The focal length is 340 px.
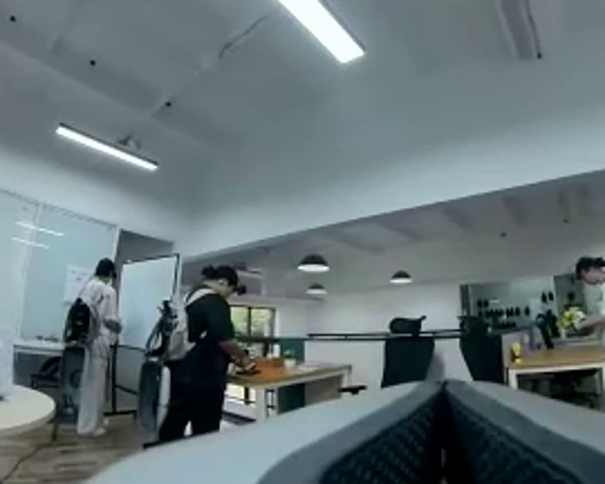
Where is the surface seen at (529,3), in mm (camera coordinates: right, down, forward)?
(1549, -1851, 1792)

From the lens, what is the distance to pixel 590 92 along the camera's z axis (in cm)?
188.4

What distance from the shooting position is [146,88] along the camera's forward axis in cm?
406.1

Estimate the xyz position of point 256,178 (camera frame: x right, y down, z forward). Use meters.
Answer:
(-0.630, -0.841, 4.725)

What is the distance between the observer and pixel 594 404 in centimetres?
255.1

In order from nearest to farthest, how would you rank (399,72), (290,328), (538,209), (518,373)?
(518,373) → (399,72) → (538,209) → (290,328)

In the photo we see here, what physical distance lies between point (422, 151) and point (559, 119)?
1280 mm

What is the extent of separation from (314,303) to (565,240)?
4.508 meters

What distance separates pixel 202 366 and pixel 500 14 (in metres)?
3.393

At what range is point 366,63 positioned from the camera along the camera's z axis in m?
3.166

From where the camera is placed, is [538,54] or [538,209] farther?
[538,209]

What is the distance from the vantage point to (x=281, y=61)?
3.373m

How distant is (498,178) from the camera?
2376mm

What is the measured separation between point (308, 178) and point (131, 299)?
2.291m

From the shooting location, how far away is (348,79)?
11.326 ft

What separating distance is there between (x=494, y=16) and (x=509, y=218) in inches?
132.81

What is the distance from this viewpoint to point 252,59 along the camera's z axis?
11.181ft

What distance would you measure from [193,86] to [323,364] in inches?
131.69

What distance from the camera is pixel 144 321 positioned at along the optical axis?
3449 mm

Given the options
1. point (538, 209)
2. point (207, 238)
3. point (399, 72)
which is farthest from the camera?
point (207, 238)

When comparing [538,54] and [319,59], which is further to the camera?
[319,59]

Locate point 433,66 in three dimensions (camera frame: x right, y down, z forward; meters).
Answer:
(1.199, -1.788, 2.965)

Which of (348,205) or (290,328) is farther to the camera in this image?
(290,328)
